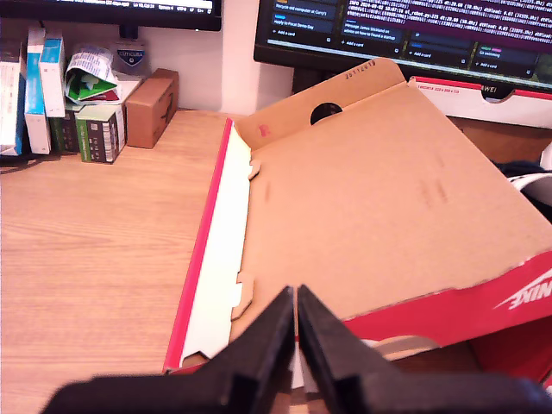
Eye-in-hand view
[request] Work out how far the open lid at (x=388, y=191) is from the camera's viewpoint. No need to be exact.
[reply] Close to 30 centimeters.
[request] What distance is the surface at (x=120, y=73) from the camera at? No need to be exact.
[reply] It's 51 centimeters away.
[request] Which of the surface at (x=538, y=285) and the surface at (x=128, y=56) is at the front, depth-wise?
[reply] Closer: the surface at (x=538, y=285)
